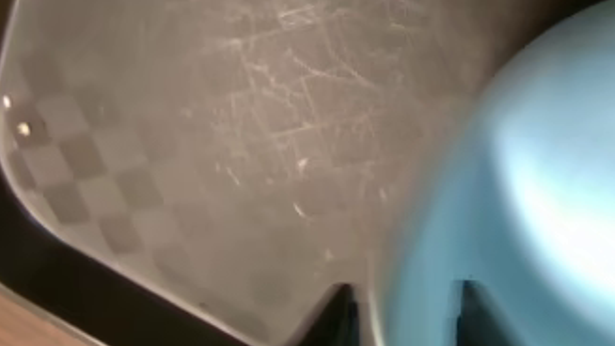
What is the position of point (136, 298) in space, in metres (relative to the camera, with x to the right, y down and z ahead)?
(-0.049, 0.036, 0.192)

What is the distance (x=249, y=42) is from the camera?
0.487 feet

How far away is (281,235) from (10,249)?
0.082m

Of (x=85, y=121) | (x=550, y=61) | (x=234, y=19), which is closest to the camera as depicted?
(x=550, y=61)

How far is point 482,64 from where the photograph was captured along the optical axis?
133 millimetres

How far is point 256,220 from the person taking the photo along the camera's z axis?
0.558 feet

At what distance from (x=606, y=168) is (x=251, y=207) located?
91 millimetres

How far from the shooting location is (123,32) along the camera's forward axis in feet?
0.518

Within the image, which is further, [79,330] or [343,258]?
[79,330]

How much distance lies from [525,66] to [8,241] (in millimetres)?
154

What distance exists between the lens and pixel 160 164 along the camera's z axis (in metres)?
0.172

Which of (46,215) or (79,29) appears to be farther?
(46,215)

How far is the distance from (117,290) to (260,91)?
79 mm

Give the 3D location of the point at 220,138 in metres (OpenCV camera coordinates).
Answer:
(-0.022, -0.009, 0.162)

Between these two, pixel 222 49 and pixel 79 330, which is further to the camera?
pixel 79 330

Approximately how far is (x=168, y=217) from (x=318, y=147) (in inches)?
1.99

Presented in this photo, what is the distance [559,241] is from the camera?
142 mm

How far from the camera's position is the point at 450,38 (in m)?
0.133

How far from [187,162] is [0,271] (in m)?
0.066

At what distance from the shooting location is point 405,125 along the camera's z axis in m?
0.145

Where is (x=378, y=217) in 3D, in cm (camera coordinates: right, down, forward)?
(1.9, 1.1, 15.8)

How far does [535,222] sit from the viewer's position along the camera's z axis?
14.2 cm

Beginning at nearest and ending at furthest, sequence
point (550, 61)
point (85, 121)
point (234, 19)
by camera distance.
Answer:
point (550, 61) → point (234, 19) → point (85, 121)
